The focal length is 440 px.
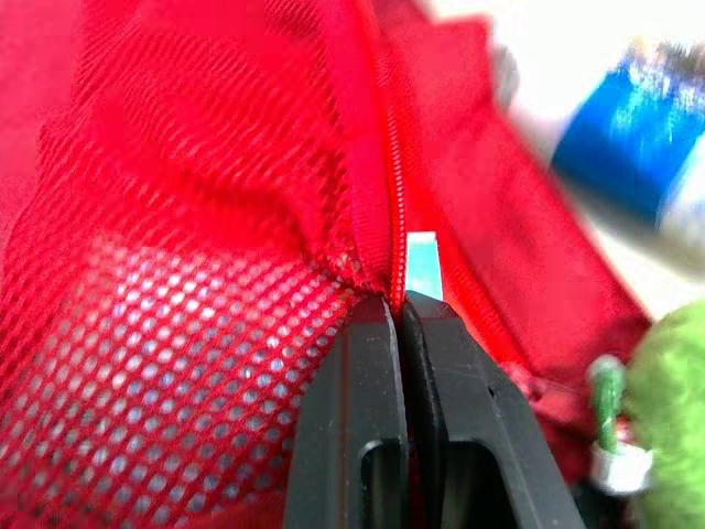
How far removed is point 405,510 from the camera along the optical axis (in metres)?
0.06

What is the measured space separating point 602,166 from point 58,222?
5.73 inches

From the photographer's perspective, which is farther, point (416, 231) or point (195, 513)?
point (416, 231)

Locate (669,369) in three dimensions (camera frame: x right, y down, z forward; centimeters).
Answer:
(5.9, 1.9, 8.1)

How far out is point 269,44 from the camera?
0.13 m

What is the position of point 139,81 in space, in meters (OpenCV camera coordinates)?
(-0.064, -0.055, 0.128)

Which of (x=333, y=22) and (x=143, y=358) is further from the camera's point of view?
(x=333, y=22)

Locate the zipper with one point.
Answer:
(388, 220)

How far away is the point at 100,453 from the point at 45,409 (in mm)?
16

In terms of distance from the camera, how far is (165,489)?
0.08 metres

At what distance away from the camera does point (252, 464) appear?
8.1 centimetres

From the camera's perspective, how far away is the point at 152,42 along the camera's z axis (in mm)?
135

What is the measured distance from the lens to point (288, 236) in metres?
0.10

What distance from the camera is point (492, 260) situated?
0.368 ft

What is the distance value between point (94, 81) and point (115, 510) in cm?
12.0

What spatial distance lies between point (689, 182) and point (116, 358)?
0.14m

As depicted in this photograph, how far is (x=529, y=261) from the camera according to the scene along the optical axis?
11.2 cm
